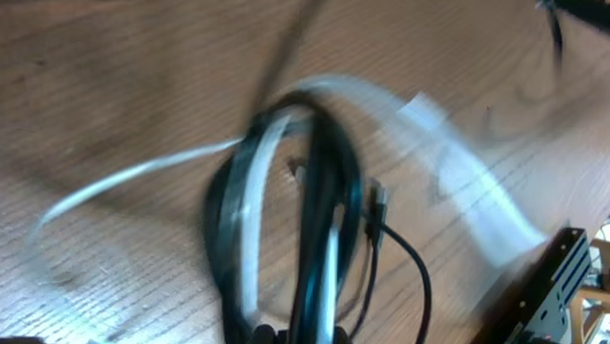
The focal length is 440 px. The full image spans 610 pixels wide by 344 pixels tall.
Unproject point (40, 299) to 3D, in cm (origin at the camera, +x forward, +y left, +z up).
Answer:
(19.6, 12.2, -5.9)

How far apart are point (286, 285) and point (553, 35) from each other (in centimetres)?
43.0

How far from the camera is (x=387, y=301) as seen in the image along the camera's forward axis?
1.121 feet

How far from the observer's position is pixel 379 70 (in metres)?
0.33

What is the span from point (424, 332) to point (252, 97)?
10.00 inches

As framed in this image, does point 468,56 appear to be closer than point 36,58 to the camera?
No

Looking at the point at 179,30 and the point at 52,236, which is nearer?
the point at 52,236

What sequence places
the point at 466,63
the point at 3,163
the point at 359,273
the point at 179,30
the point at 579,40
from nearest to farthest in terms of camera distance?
the point at 3,163
the point at 179,30
the point at 359,273
the point at 466,63
the point at 579,40

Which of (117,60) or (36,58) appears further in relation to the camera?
(117,60)

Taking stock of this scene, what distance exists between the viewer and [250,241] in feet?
0.87

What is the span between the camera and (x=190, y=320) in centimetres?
24.1

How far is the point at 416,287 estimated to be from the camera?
14.32 inches

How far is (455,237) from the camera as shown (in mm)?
396

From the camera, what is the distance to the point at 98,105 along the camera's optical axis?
0.21 m

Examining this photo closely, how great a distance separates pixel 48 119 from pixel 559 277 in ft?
1.69

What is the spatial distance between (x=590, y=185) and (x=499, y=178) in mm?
238

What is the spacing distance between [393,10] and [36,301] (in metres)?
0.30

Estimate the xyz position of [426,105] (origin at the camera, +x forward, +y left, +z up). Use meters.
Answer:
(0.364, -0.100, 0.055)

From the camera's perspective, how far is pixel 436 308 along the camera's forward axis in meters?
0.38

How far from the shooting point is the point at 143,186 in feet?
0.74

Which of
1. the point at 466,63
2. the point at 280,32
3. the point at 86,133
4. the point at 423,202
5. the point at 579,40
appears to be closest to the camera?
the point at 86,133

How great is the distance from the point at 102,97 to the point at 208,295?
0.12m

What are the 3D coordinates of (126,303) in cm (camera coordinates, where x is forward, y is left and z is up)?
(21.9, 9.2, -6.8)
